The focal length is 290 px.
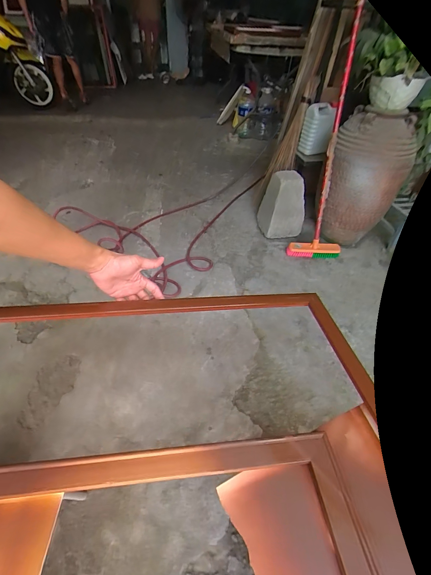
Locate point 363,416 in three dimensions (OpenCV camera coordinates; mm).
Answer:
(236, 206, 456)

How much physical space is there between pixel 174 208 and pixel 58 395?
1.26m

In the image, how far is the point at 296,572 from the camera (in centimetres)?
33.0

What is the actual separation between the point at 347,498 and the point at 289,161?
1.66m

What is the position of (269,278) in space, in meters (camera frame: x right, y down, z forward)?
(0.260, -0.042, 1.366)

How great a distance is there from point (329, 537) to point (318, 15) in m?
1.91

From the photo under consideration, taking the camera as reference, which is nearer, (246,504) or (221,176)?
(246,504)

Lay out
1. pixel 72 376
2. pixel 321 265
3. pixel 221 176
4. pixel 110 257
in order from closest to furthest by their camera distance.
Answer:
pixel 110 257, pixel 72 376, pixel 321 265, pixel 221 176

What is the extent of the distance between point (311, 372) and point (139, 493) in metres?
0.64

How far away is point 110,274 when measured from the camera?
53.1 centimetres

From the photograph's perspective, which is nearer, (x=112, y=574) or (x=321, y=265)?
(x=112, y=574)

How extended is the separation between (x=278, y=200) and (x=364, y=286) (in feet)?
2.05

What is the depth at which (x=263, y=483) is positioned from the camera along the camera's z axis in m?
0.39

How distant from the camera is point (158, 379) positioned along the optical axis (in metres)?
0.96

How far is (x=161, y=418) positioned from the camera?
0.87 meters

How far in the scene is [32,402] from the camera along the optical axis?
899mm

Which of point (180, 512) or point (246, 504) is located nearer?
point (246, 504)

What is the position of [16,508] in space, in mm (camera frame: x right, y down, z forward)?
(-251, 278, 360)

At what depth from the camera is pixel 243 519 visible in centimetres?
37.0

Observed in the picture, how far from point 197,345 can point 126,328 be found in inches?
11.19

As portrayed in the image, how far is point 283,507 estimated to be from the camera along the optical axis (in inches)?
14.73

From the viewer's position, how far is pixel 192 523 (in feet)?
2.28

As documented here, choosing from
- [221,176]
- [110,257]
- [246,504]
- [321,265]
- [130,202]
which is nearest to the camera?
[246,504]
